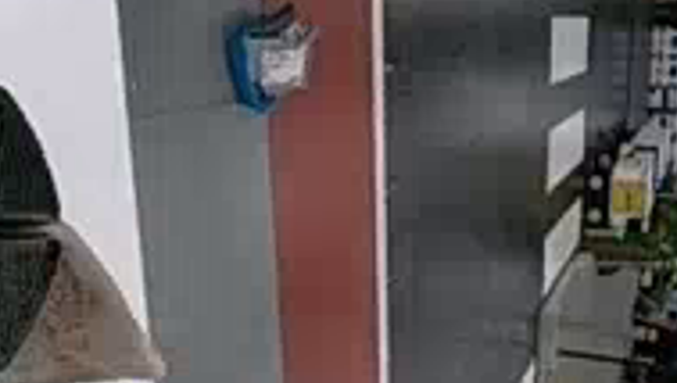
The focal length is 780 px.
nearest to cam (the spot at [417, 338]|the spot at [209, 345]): spot at [209, 345]
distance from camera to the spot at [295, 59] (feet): 7.4
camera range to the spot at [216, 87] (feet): 7.1
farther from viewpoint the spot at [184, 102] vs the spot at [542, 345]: spot at [542, 345]
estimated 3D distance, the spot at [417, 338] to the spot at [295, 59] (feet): 6.7
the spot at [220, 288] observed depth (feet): 7.3
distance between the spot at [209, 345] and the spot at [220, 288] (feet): 0.5
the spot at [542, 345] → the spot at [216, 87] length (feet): 17.7
